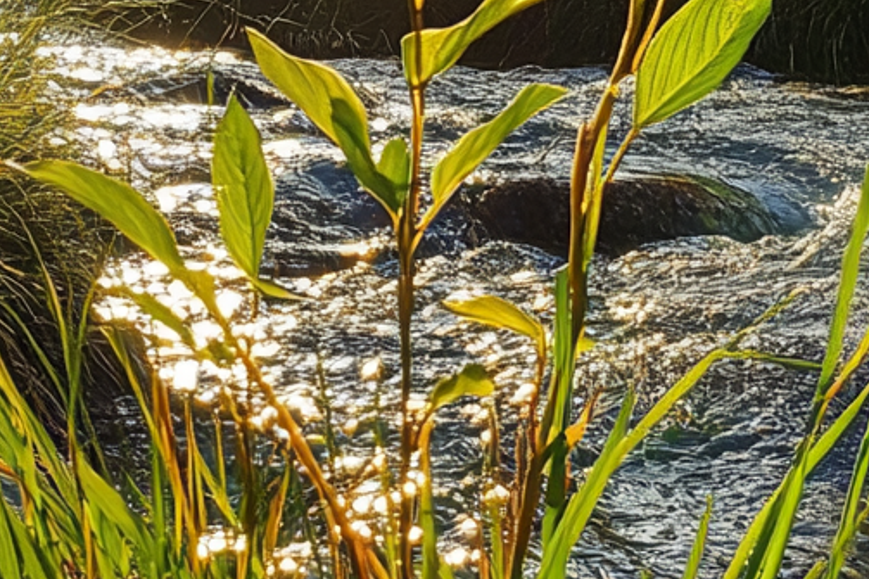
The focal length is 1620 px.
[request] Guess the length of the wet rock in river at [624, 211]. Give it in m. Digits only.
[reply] 0.70
